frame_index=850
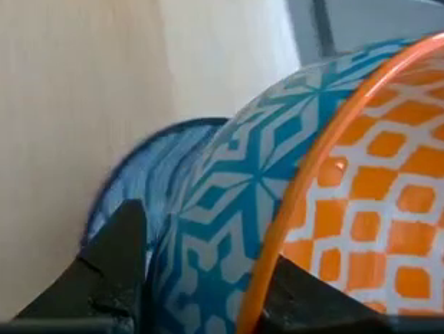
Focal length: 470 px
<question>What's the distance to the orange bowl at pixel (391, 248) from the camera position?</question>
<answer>153 mm</answer>
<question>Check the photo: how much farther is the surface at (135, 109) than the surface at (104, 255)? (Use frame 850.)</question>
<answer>145 mm</answer>
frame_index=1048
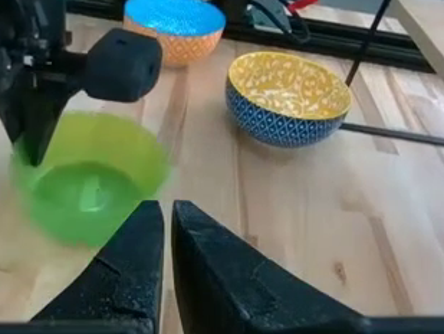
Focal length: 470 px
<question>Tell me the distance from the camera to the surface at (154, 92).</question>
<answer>506 mm</answer>
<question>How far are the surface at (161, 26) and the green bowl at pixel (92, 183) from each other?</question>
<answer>274 mm</answer>
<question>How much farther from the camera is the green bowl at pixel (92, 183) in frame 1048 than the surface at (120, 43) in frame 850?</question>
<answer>144 mm</answer>
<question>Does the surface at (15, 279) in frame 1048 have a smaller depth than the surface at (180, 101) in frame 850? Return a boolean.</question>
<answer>false</answer>
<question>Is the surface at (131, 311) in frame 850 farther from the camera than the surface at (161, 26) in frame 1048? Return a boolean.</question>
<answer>false</answer>
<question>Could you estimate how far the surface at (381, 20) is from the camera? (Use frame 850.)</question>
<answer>1921 mm</answer>
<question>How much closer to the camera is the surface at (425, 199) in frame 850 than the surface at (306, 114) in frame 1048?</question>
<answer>360 mm</answer>
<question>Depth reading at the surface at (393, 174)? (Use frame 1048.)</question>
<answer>488 mm</answer>
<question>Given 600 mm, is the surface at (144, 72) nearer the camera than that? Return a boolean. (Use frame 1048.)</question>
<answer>true</answer>
